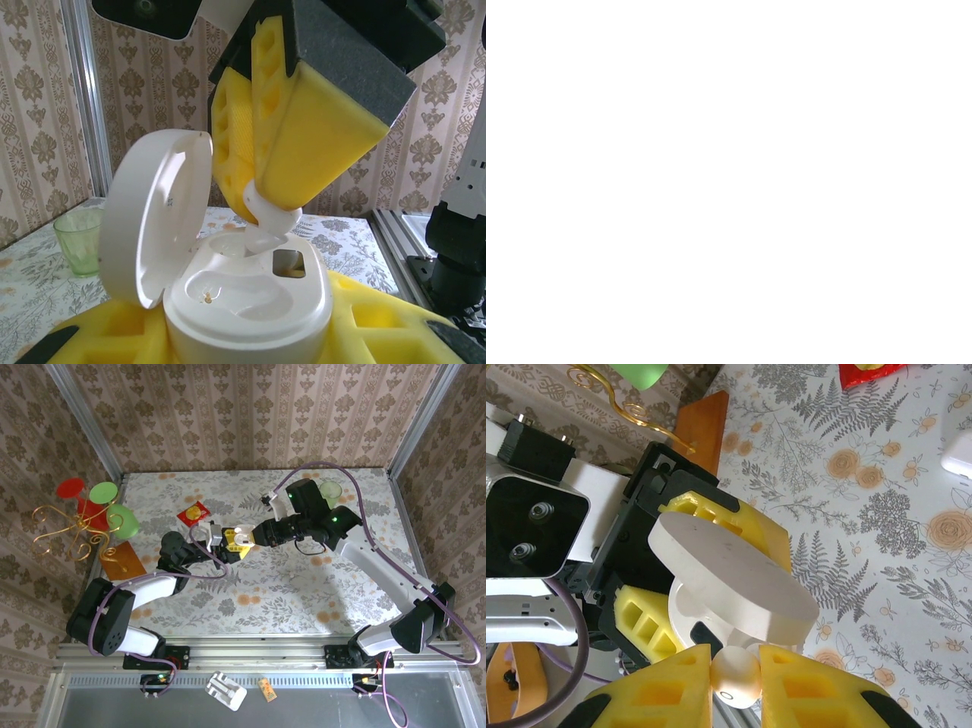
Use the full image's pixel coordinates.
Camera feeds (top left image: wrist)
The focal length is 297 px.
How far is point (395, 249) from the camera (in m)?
0.569
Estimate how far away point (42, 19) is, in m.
0.623
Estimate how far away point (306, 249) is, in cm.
9.2
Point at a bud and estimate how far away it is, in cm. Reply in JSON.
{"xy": [268, 214], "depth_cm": 8.9}
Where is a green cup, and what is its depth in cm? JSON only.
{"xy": [76, 238], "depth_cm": 44.5}
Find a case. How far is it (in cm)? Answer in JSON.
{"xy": [250, 296], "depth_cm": 7.5}
